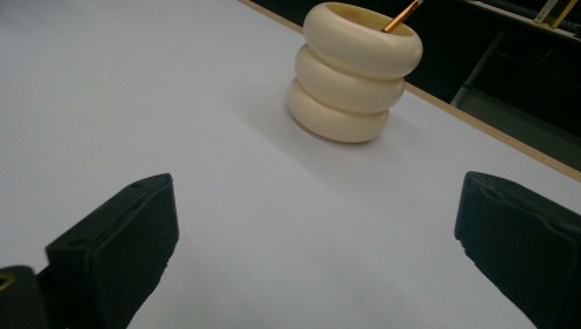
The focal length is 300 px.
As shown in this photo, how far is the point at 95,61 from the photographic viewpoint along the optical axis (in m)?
0.28

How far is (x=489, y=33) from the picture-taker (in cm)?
138.0

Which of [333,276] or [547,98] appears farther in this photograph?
[547,98]

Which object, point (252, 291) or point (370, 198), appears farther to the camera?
point (370, 198)

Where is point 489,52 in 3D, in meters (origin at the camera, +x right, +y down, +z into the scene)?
(0.958, -0.534, 1.415)

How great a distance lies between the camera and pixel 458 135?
1.186ft

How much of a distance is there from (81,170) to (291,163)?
0.14 m

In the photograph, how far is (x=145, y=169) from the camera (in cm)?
19.7

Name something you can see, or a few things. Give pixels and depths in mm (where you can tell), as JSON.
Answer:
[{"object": "cream holder", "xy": [354, 70], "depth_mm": 232}, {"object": "pencil", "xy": [402, 15]}]

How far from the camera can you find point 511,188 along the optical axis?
0.07m

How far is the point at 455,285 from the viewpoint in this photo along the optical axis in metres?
0.18

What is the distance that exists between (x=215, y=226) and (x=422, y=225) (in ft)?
0.49

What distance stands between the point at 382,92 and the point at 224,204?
156 mm

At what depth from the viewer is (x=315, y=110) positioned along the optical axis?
26.0 centimetres

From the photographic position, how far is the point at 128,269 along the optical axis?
0.212 ft

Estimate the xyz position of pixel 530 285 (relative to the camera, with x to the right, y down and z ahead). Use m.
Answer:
(0.054, 0.027, 0.067)

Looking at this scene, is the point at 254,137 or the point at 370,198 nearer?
the point at 370,198

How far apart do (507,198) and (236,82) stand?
0.29 meters
